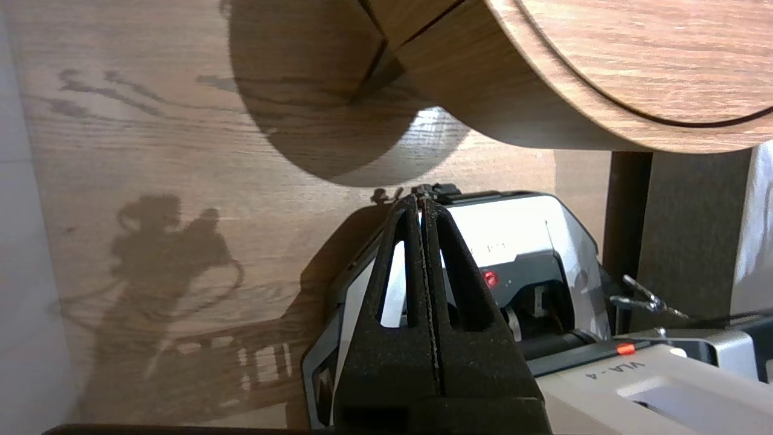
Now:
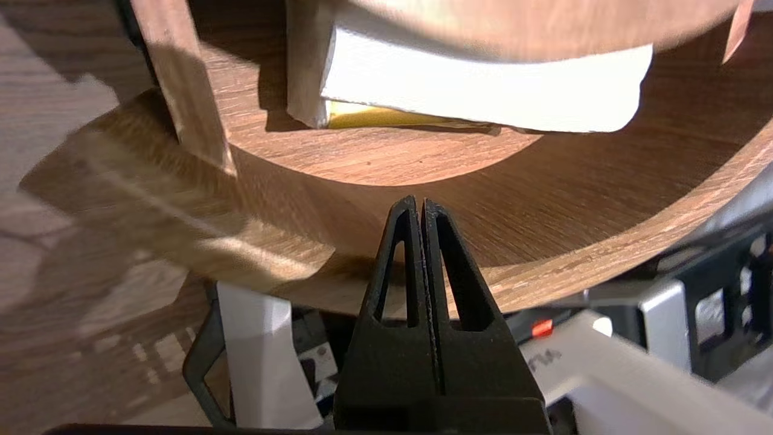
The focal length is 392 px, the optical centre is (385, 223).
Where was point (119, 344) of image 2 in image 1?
[230, 344]
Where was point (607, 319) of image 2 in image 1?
[682, 350]
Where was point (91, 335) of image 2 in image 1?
[212, 331]
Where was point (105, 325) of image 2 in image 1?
[225, 325]
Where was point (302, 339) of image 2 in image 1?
hidden
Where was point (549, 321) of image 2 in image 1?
[632, 345]
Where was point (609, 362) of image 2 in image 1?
[687, 371]
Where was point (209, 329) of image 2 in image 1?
[327, 333]
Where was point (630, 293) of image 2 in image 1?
[702, 335]
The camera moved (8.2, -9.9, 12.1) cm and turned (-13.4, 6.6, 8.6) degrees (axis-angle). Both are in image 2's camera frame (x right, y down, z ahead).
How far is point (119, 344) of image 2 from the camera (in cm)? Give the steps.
Same point in image 1: (230, 344)
Lens distortion: small
With the camera's turn undone = (230, 344) rotated by (13.4, -6.6, -8.6) degrees = (198, 277)
Shift in x = 198 - 119 = 79 px
Pixels from centre = 198 - 385 = -187 px
Depth = (focal length × move right - pixels from centre × move ahead) / shift = (392 × 8.2 - (-187) × 12.1) / 79 = (3214.4 - (-2262.7)) / 79 = 5477.1 / 79 = 69.3 cm
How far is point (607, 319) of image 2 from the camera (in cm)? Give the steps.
Same point in image 1: (682, 350)
Lens distortion: small
With the camera's turn undone = (682, 350) rotated by (13.4, -6.6, -8.6) degrees = (616, 212)
Shift in y = 212 - 319 = -107 px
Pixels from centre = 212 - 223 = -11 px
Depth = (focal length × move down - pixels from centre × move ahead) / shift = (392 × (-9.9) - (-11) × 12.1) / (-107) = (-3880.8 - (-133.1)) / (-107) = -3747.7 / (-107) = 35.0 cm
